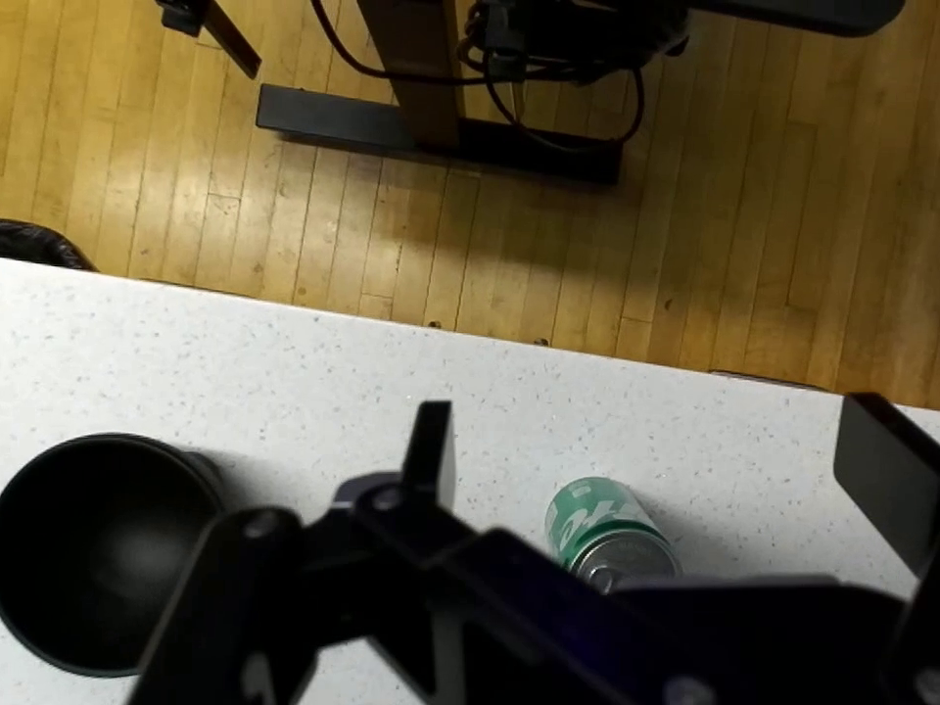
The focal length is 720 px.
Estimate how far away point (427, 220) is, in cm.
126.6
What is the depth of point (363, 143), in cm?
120.2
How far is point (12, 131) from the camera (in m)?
1.247
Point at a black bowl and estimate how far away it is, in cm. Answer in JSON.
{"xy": [89, 553], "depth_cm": 39.7}
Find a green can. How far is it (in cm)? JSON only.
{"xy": [600, 514], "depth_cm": 35.3}
